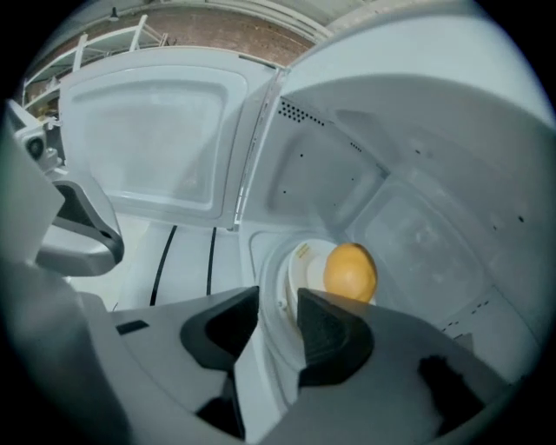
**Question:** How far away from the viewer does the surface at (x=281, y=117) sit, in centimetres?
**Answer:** Somewhere near 12.1 cm.

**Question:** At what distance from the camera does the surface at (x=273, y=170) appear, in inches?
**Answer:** Maybe 6.5 in.

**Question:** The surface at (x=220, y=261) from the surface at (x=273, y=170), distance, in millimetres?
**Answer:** Best guess: 157 mm.

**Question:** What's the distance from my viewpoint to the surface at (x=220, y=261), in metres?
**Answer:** Roughly 0.190 m from the viewpoint.

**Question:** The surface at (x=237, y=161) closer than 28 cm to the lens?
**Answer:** yes

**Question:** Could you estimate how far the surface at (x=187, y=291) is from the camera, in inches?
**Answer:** Roughly 5.5 in from the viewpoint.

